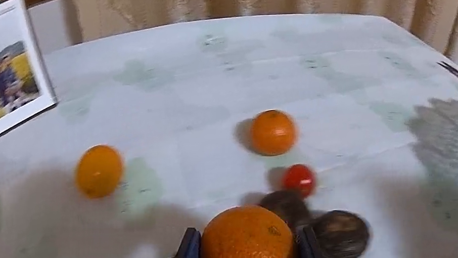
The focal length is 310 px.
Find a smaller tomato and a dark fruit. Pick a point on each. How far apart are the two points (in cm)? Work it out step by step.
Smaller tomato: at (298, 177), depth ≈ 21.9 cm
Dark fruit: at (343, 234), depth ≈ 18.4 cm
Difference across the image ≈ 4.1 cm
Depth difference = 21.9 - 18.4 = 3.5 cm
Total distance = √(difference across the image² + depth difference²) = √(4.1² + 3.5²) = 5.4 cm
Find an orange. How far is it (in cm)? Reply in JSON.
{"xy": [247, 246], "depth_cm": 11.0}
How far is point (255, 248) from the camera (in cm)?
10.9
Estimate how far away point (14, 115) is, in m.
0.278
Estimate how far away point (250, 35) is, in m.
0.427
